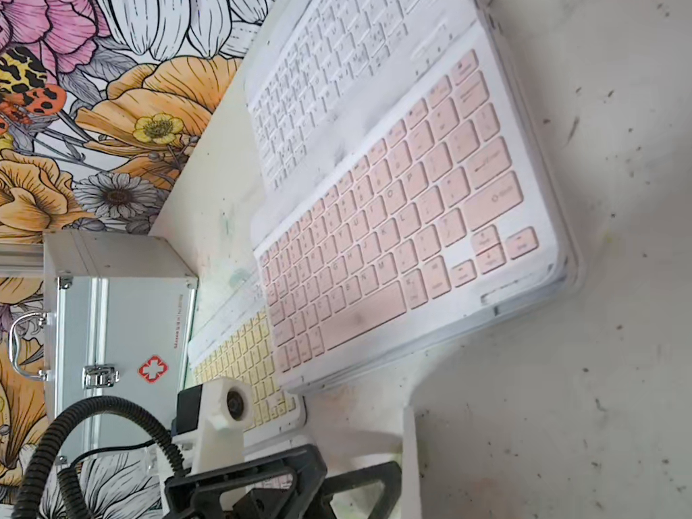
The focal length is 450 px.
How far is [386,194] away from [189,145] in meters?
0.436

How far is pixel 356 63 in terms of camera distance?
0.340 metres

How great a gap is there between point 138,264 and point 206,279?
0.298 ft

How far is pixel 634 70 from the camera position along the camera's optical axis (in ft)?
0.680

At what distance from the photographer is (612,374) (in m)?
0.203

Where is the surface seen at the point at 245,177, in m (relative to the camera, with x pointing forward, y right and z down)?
(0.474, -0.106, -0.077)

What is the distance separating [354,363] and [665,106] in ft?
0.651

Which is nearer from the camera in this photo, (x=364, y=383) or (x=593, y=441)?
(x=593, y=441)

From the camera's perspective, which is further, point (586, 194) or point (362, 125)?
point (362, 125)

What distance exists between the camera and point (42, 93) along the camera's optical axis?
0.495 m

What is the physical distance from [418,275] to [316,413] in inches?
6.77

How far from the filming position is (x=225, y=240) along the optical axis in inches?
20.14

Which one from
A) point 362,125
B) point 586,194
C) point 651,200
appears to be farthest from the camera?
point 362,125

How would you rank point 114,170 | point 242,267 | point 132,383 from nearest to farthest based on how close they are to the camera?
point 242,267 → point 132,383 → point 114,170

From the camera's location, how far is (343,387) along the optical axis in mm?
346

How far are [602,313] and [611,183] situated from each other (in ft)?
0.174

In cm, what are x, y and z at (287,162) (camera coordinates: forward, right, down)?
(40.0, -5.2, -7.6)

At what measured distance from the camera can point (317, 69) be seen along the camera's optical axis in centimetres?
37.4

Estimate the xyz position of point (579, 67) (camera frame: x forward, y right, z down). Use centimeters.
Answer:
(22.5, 10.5, -7.9)

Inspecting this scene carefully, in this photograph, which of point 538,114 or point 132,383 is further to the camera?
point 132,383

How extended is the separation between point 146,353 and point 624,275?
525 mm

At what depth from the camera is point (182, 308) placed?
1.855 feet

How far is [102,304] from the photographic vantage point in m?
0.504
